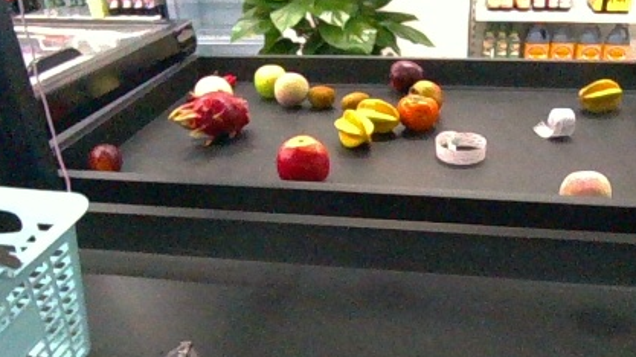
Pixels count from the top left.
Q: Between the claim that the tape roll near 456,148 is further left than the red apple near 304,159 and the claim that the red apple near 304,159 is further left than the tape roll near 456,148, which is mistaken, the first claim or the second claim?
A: the first claim
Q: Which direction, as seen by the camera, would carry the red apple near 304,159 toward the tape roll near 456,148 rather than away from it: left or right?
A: right
